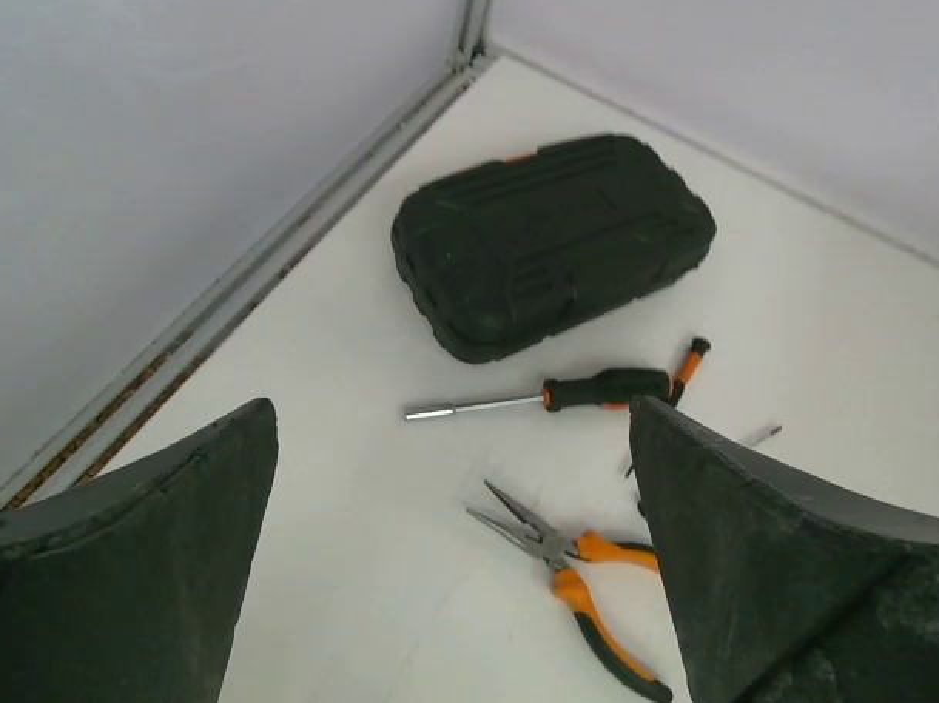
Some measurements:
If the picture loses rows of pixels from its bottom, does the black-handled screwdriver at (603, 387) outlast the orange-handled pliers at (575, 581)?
yes
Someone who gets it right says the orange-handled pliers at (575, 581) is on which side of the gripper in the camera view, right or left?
right
